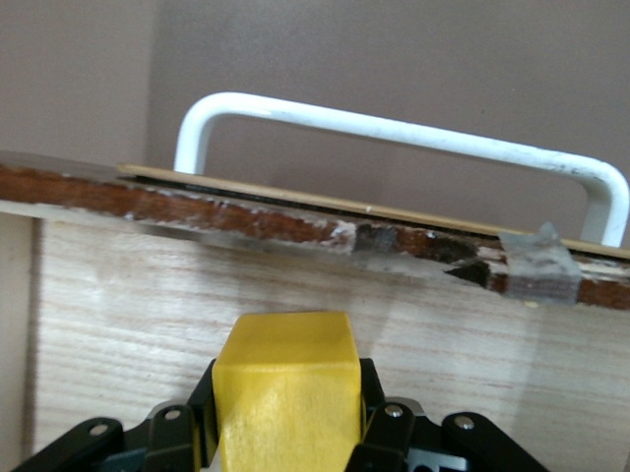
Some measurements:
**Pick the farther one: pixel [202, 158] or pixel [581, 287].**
Pixel [202, 158], I'd say.

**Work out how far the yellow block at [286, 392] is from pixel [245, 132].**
My estimate is 7.6 inches.

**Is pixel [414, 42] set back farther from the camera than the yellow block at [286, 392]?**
Yes

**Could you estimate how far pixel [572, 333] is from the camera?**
Approximately 7.1 inches.

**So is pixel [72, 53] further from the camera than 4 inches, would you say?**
Yes

